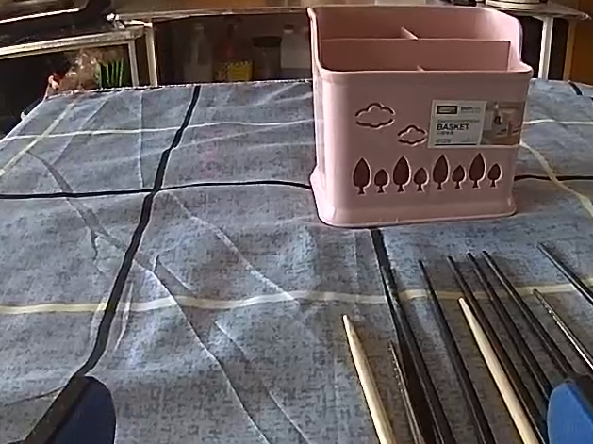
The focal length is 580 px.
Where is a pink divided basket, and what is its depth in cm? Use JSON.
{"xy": [421, 93], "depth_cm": 36.8}
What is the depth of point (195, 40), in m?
1.61
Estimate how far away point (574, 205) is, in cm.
42.2
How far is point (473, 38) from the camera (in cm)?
44.1
